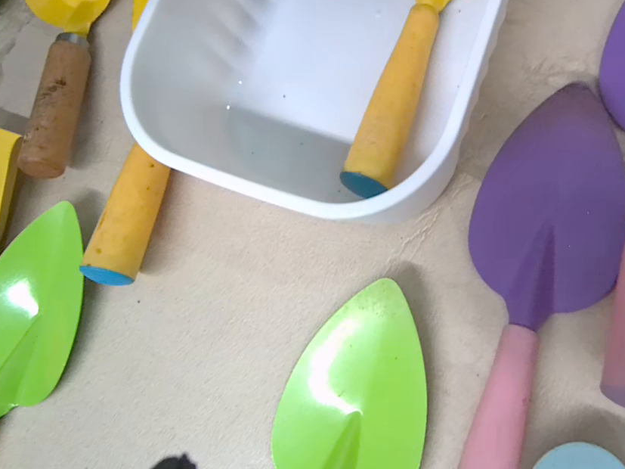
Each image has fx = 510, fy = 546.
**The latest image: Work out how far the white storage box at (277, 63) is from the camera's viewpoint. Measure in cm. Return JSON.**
{"answer_cm": 31.1}

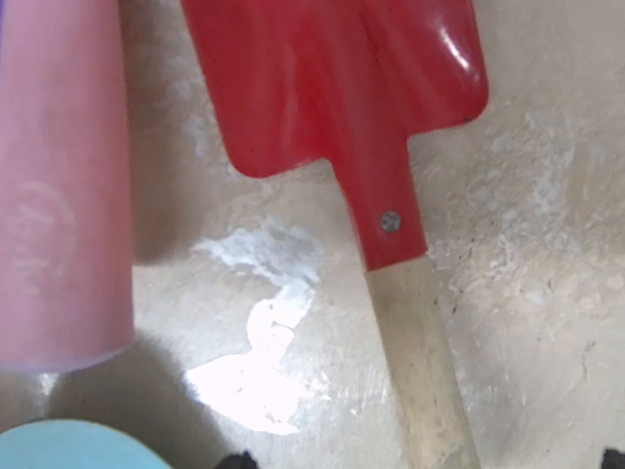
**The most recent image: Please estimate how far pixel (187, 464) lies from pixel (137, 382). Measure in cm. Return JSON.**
{"answer_cm": 2.8}

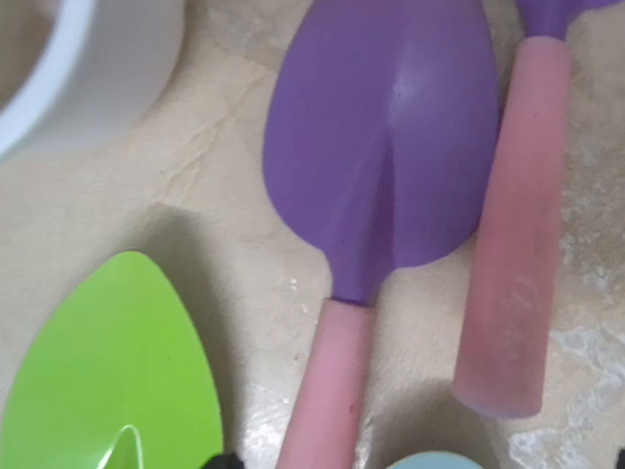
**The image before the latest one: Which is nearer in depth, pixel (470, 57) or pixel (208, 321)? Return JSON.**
{"answer": "pixel (470, 57)"}

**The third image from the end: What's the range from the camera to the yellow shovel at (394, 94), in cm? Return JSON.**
{"answer_cm": 25.9}

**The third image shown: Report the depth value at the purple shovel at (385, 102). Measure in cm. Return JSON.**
{"answer_cm": 16.2}

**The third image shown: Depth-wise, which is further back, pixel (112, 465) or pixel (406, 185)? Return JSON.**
{"answer": "pixel (112, 465)"}

